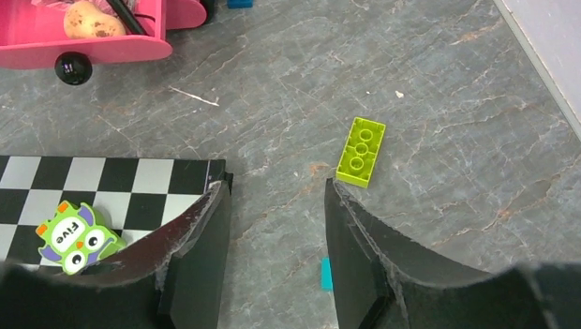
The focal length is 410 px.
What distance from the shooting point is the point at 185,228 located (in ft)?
0.33

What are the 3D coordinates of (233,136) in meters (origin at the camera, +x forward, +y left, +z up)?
(0.438, 0.062, 0.031)

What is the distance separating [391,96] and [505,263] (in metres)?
0.20

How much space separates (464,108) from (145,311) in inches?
17.04

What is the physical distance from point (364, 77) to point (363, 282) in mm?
404

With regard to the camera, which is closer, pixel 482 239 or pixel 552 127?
pixel 482 239

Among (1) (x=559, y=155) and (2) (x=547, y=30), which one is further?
(2) (x=547, y=30)

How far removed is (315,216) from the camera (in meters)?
0.40

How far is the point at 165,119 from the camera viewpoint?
0.45m

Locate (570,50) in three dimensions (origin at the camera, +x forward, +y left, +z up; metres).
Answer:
(0.426, -0.295, 0.121)

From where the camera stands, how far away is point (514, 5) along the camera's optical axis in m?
0.48

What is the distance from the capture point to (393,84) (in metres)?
0.45

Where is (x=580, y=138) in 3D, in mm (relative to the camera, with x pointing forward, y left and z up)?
(405, -288, 26)

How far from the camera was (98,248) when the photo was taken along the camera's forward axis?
0.34m

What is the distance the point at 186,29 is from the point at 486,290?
0.52 m

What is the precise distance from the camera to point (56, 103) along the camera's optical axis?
0.48 m

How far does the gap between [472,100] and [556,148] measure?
0.297ft

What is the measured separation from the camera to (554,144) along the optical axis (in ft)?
1.32

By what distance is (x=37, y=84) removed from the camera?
1.609 feet

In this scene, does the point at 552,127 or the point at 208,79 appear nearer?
the point at 552,127

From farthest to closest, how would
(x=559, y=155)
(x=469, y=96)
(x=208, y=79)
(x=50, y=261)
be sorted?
(x=208, y=79) > (x=469, y=96) > (x=559, y=155) > (x=50, y=261)

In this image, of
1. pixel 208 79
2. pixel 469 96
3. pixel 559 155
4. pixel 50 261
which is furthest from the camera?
pixel 208 79
